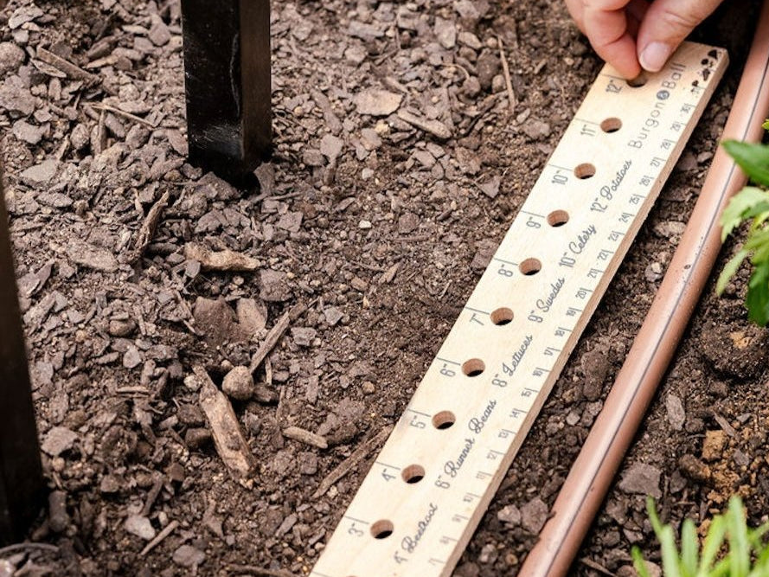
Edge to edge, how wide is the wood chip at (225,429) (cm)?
1.2 cm
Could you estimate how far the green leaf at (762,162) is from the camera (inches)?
26.9 in
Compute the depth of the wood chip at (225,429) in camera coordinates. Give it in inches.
30.7 in
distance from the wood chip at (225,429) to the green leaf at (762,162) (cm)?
25.7 cm
